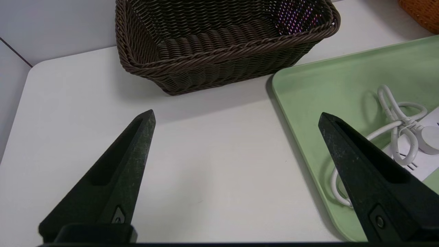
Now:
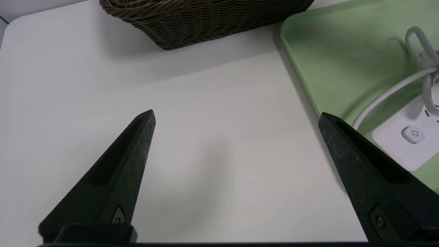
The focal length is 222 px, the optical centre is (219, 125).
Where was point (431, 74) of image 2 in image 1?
[398, 127]
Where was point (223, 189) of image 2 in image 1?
[221, 226]
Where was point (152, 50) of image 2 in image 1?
[159, 95]
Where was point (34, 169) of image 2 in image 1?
[46, 204]
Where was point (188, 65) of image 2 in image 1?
[191, 110]
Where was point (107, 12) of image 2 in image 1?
[127, 70]
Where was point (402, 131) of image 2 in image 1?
hidden
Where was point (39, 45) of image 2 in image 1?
[58, 87]
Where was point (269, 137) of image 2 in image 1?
[262, 178]
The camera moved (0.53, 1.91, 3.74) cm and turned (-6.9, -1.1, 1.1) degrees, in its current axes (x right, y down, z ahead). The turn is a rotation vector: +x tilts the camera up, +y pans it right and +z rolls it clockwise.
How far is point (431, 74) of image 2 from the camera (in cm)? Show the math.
Same point in image 1: (398, 127)
Lens distortion: small
Without the rotation = (398, 127) rotated by (6.9, 1.1, -1.1) degrees = (406, 96)
Shift in x = 406 − 431 = -25 px
Pixels from centre = 406 − 219 = 187 px
Depth = (focal length × move right − pixels from centre × move ahead) ÷ shift = (222 × 0.53 − 187 × 3.74) ÷ (-25) = (117.66 − 699.38) ÷ (-25) = -581.72 ÷ (-25) = 23.3 cm
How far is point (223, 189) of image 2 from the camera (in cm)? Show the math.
Same point in image 1: (221, 226)
Lens distortion: small
Without the rotation = (221, 226) rotated by (6.9, 1.1, -1.1) degrees = (227, 195)
Shift in y = 195 − 189 = 6 px, too small to triangulate
Depth by eye ≈ 23.8 cm
